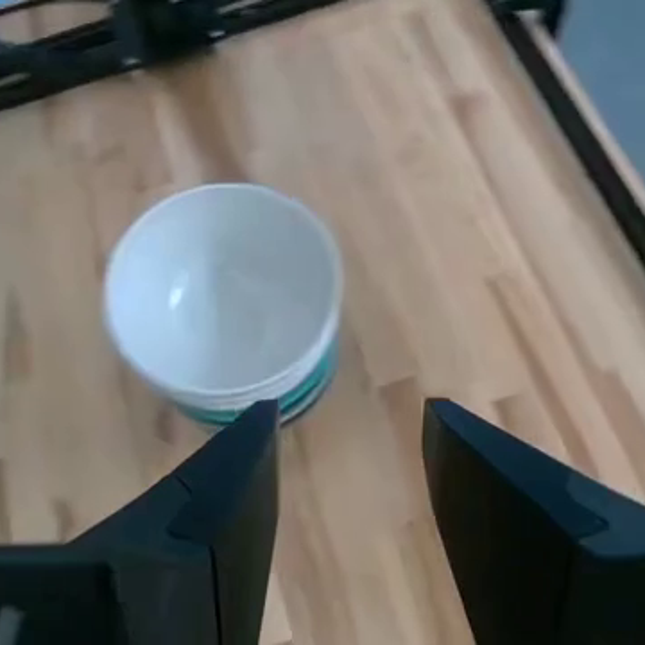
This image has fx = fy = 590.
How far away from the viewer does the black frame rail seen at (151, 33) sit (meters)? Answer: It's roughly 0.671 meters from the lens.
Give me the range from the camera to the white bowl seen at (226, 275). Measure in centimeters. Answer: 44.5 centimeters or so.
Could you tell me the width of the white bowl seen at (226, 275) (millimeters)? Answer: About 151 millimeters across.
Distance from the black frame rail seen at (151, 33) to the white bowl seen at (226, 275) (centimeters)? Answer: It comes to 39.2 centimeters.
